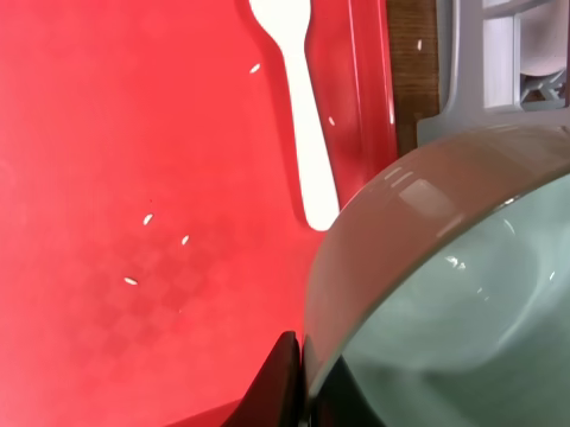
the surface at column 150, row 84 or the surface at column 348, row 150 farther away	The surface at column 348, row 150
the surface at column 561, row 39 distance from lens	20 cm
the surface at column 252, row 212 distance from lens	22 cm
